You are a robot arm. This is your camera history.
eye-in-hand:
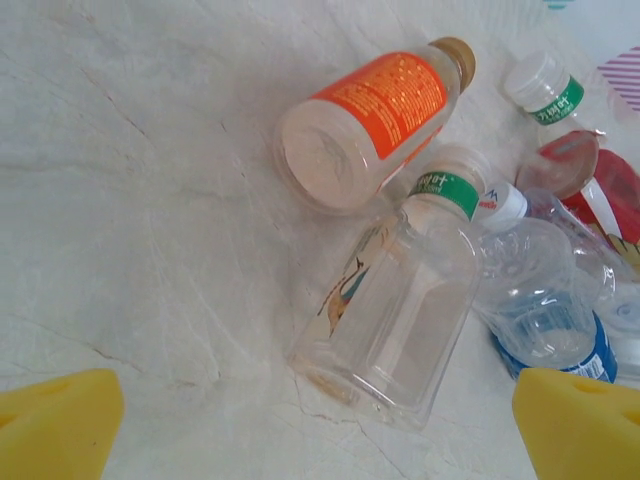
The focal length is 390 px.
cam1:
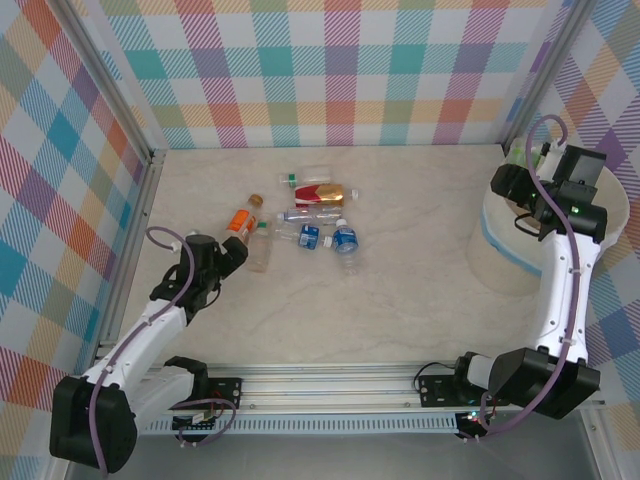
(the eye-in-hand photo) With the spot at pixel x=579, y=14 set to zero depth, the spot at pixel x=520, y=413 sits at -33.7 cm.
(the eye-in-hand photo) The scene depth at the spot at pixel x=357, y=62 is 26.5 cm.
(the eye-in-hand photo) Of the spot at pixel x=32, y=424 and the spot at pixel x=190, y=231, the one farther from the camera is the spot at pixel x=190, y=231.
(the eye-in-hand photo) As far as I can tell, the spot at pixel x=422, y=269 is 18.7 cm from the camera.
